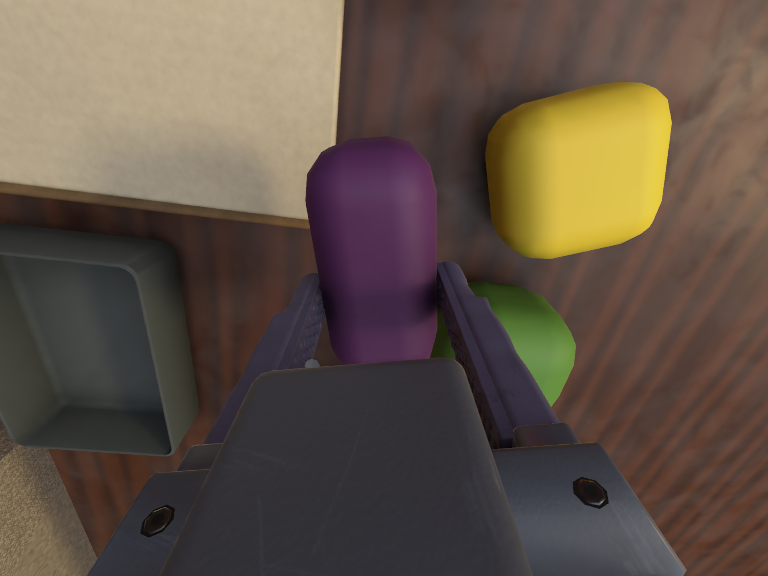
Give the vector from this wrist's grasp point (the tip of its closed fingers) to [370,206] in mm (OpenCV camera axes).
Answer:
(-3, -27, -45)

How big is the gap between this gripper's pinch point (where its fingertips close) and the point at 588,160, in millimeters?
122

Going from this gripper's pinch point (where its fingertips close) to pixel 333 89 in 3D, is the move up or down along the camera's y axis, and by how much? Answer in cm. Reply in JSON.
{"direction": "up", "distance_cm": 11.8}

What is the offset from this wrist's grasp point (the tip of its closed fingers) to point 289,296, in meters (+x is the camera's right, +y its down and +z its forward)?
(-0.076, 0.009, 0.114)

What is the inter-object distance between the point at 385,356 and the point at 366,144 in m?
0.089

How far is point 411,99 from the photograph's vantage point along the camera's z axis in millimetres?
221

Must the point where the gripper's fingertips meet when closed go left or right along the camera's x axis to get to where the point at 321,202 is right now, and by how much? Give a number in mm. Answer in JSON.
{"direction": "left", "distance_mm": 21}

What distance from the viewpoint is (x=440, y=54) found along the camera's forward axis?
0.689ft

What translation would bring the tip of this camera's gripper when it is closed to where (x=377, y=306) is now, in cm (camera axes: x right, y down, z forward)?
(-0.1, 1.0, -2.6)

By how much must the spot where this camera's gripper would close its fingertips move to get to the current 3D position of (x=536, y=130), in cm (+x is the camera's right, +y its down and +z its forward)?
(7.8, -7.7, 0.4)

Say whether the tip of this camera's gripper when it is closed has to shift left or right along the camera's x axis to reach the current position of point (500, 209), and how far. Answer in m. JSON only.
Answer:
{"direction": "right", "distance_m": 0.072}

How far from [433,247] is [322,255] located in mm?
45

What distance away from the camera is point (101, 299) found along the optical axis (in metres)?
0.278

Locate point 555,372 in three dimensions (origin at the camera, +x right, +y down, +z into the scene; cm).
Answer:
(10.6, 5.2, 21.2)

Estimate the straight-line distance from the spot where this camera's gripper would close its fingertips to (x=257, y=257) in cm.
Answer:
14.0

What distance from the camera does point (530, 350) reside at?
20.6 cm

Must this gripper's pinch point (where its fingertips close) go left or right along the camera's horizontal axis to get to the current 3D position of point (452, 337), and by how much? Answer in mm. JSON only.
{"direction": "right", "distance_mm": 27}

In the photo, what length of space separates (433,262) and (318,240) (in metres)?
0.048

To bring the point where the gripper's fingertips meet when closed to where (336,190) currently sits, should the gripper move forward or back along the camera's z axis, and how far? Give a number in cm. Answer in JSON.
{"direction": "back", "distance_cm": 4.5}

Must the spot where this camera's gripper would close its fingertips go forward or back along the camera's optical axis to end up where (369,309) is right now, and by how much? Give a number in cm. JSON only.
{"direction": "back", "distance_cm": 2.5}
